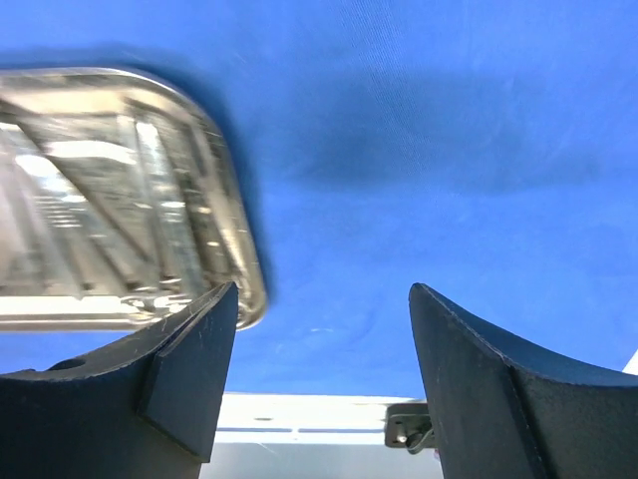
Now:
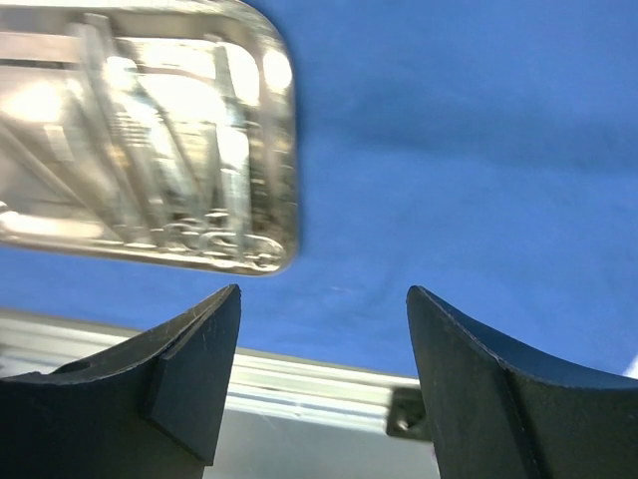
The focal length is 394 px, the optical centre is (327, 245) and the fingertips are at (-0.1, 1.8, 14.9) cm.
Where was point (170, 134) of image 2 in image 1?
[101, 211]
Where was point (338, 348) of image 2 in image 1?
[327, 380]
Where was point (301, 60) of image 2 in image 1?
[237, 125]
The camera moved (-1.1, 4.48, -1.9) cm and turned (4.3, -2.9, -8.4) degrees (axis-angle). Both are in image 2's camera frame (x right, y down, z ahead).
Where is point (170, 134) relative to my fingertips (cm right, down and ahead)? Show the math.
In image 1: (101, 211)
Lens distortion: small
Corrected for the turn = (101, 211) rotated by (-4.3, 2.9, 8.4) degrees = (133, 211)
Shift in y = 211 - 134 = 77 px
Pixels from centre = 211 - 245 = -34 px
Depth = (focal length · move down - pixels from centre · move ahead) / shift = (394 · 4.48 - (-34) · (-1.9)) / 77 = (1765.12 - 64.6) / 77 = 1700.52 / 77 = 22.1 cm
Right of the camera = (x - centre x) · depth / focal length = (170 - 327) · 22.1 / 394 = -8.8 cm
Down from the camera = (y - centre y) · depth / focal length = (134 - 245) · 22.1 / 394 = -6.2 cm
From the fingertips = (right, down, depth) - fingertips = (-8.8, -6.2, 22.1) - (-0.1, 1.8, 14.9) = (-8.7, -8.0, 7.2) cm
Between the fingers? no
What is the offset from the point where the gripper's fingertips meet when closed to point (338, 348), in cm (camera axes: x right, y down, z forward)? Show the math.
In image 1: (327, 380)
Lens distortion: small
Corrected for the turn = (327, 380) rotated by (-4.3, 2.9, 8.4) degrees = (325, 414)
Shift in y = 414 - 348 = 66 px
Pixels from centre = 414 - 245 = 169 px
Depth = (focal length · move down - pixels from centre · move ahead) / shift = (394 · 4.48 - 169 · (-1.9)) / 66 = (1765.12 - (-321.1)) / 66 = 2086.22 / 66 = 31.6 cm
Right of the camera = (x - centre x) · depth / focal length = (338 - 327) · 31.6 / 394 = 0.9 cm
Down from the camera = (y - centre y) · depth / focal length = (348 - 245) · 31.6 / 394 = 8.3 cm
From the fingertips = (right, down, depth) - fingertips = (0.9, 8.3, 31.6) - (-0.1, 1.8, 14.9) = (1.0, 6.5, 16.7) cm
Between the fingers? no
